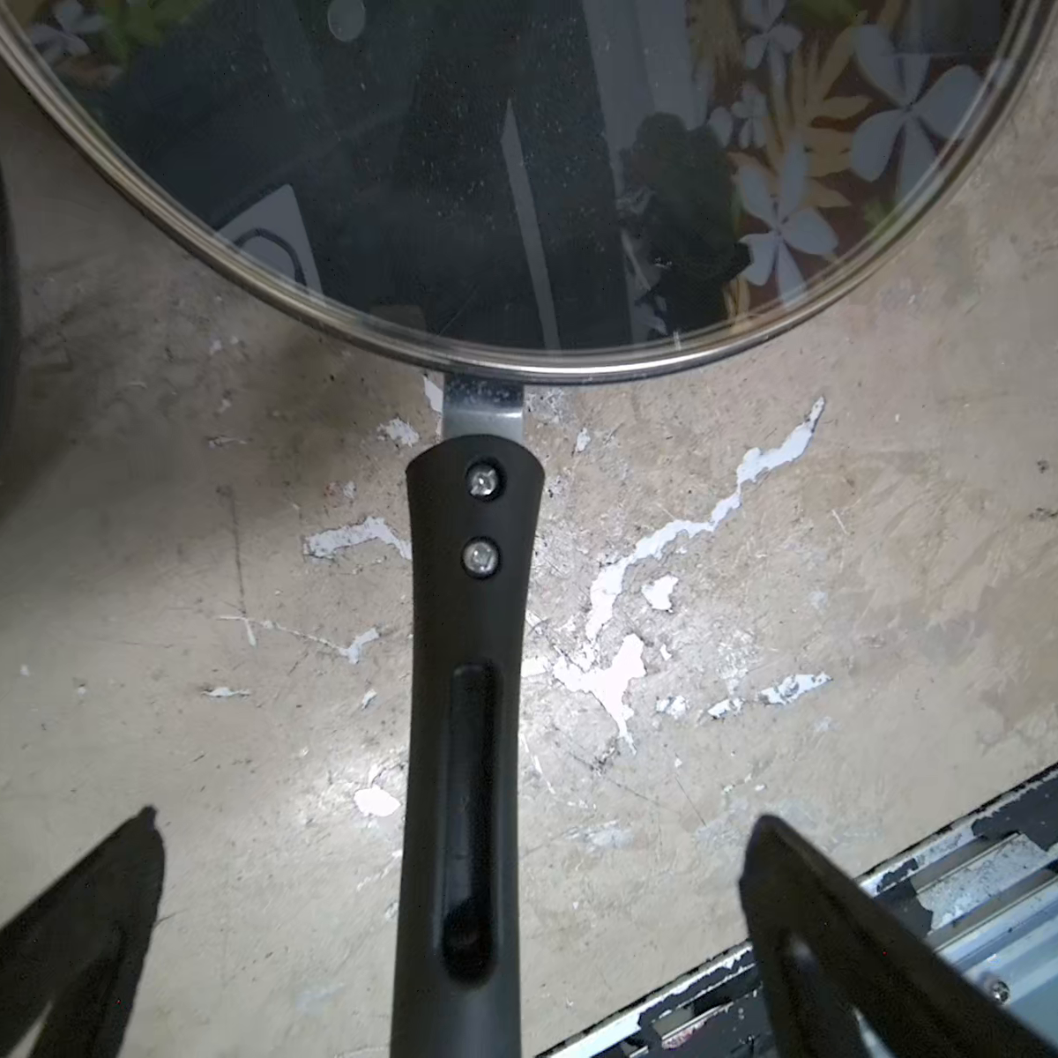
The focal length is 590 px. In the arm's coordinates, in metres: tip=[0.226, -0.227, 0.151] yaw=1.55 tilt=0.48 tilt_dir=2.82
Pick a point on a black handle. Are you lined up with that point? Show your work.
Black handle: pixel (466, 686)
Where the gripper would land: (431, 753)
Error right in the image ≈ 0.009 m
Error up in the image ≈ 0.014 m
Image right, in the arm's axes = (cos(yaw), sin(yaw)) = (cos(1.55), sin(1.55)) = (0.021, 1.000)
Image up, in the arm's axes = (-sin(yaw), cos(yaw)) = (-1.000, 0.021)
Move = error right × image right + error up × image up = 0.009 × (0.021, 1.000) + 0.014 × (-1.000, 0.021) = (-0.014, 0.009) m
New position = tip + move = (0.226, -0.227) + (-0.014, 0.009) = (0.212, -0.218) m
Distance to move = √((-0.014)² + 0.009²) = 0.017 m
Lined up (within 0.02 m)? 0.017 < 0.02, so yes
